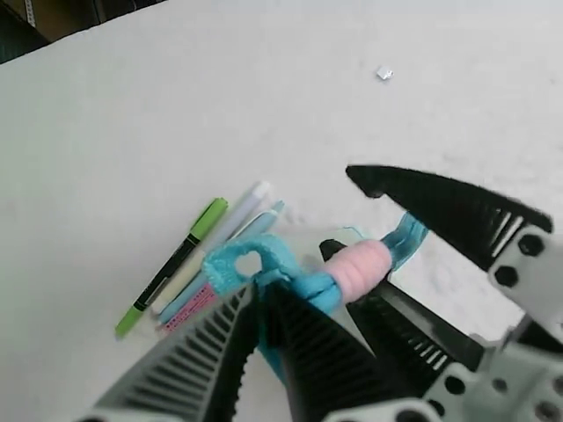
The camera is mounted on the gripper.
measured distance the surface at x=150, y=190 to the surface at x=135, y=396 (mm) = 304
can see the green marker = yes
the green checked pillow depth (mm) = no green checked pillow visible
